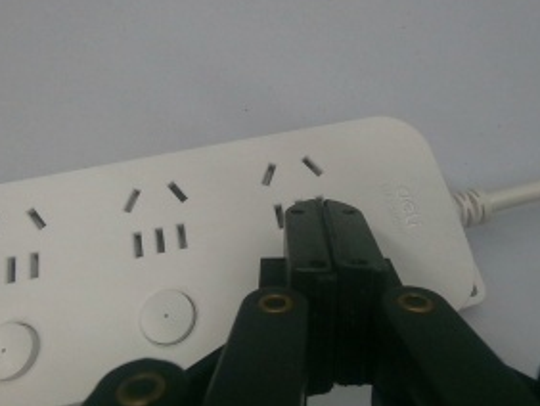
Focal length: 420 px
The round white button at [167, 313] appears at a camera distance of 11.1 centimeters.
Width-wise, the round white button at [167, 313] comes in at 1.4 centimeters.
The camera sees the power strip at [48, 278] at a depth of 11.5 centimeters.
